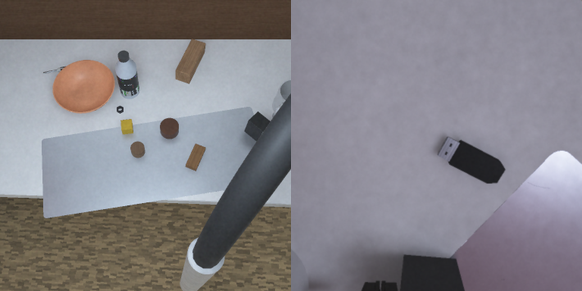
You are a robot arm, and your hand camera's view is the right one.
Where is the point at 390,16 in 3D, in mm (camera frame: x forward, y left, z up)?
(212, 28, 78)

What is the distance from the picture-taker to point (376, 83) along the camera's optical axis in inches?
8.67

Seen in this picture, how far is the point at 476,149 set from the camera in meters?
0.229

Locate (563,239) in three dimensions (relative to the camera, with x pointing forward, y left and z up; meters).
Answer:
(0.257, -0.090, -0.068)

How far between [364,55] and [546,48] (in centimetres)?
11.2

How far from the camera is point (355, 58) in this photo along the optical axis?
215 millimetres

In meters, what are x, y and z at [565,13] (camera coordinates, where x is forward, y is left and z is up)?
(0.221, -0.076, 0.079)

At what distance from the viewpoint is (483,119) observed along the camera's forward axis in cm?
23.2

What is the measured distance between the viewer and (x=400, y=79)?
0.725ft

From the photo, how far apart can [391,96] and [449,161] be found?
0.186 feet

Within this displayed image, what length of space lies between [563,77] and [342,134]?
0.146 m

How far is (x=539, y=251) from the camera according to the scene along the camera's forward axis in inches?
10.16

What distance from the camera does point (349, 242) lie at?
0.244m

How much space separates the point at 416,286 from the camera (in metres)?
0.214

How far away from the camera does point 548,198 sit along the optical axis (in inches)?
9.79
